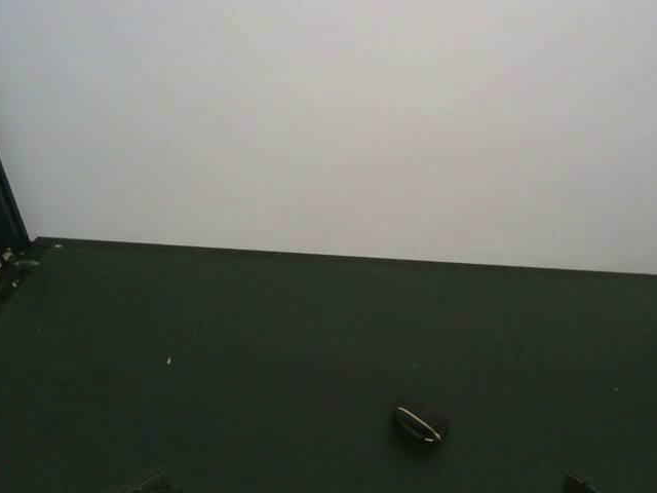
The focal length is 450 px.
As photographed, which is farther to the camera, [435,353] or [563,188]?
[563,188]

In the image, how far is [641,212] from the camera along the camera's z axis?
2.140 feet

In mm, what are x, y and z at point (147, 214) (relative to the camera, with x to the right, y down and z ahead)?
(-246, -44, 633)

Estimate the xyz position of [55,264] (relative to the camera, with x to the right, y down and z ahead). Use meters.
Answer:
(-0.341, 0.023, 0.590)

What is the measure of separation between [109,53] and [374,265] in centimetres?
41.3

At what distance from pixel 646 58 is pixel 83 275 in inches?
29.27

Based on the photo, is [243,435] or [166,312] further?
[166,312]

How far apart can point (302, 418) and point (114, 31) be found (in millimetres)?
448

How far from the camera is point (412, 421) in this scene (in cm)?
42.7

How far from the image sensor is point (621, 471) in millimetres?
420

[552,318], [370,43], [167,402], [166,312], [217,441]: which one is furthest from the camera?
[552,318]

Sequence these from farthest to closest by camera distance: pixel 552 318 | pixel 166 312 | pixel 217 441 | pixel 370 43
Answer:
pixel 552 318 > pixel 166 312 > pixel 370 43 > pixel 217 441

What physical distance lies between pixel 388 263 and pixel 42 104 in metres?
0.472

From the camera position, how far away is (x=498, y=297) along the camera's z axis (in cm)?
62.0

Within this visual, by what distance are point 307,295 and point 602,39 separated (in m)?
0.474

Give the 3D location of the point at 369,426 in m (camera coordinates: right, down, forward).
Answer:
(0.041, 0.180, 0.441)

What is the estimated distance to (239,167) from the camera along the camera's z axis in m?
0.594

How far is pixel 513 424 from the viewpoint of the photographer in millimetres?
454

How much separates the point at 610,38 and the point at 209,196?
53.7 cm

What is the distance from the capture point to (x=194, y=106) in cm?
54.3

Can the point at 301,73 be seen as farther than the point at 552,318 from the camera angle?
No

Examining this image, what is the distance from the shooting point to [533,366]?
0.521 meters

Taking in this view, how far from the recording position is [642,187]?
626 mm
